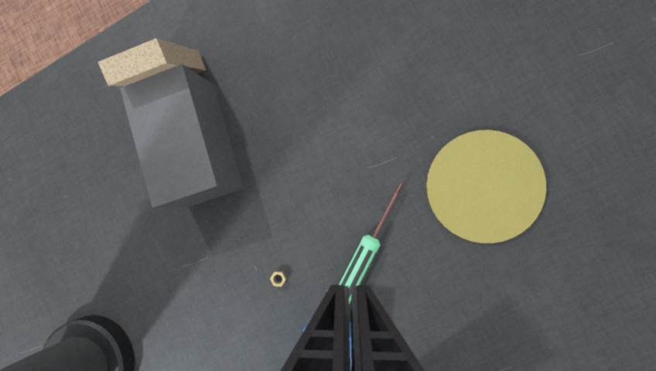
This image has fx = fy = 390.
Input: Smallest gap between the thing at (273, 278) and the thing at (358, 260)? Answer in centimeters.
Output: approx. 4 cm
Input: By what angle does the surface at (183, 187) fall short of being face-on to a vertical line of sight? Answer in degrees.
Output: approx. 0°
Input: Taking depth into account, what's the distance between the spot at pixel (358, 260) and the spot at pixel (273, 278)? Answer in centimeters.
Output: approx. 8 cm
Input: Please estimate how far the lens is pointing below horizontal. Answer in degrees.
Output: approx. 81°
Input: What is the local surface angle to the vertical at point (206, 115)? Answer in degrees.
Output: approx. 0°
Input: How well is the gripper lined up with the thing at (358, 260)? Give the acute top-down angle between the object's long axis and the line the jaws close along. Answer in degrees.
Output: approx. 64°
